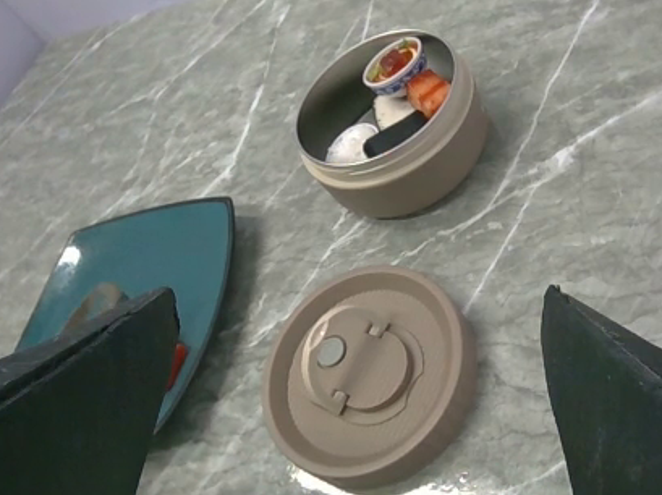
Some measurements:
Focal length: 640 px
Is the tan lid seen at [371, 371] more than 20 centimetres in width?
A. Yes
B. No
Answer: B.
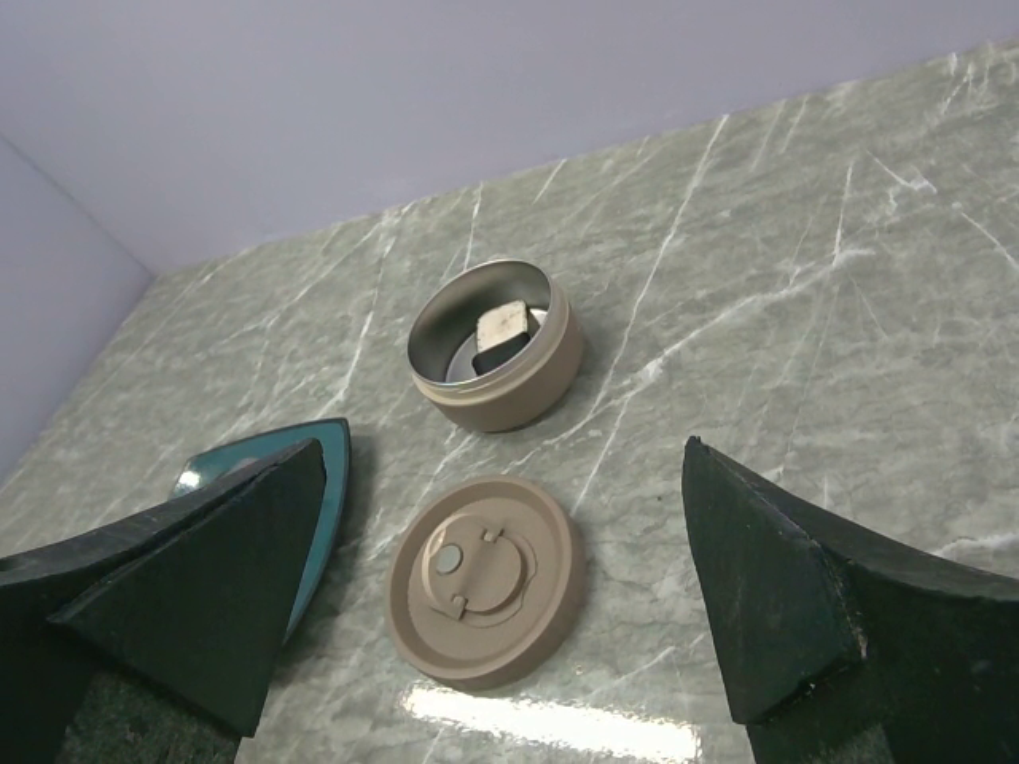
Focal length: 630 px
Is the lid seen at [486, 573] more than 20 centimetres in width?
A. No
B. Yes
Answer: A.
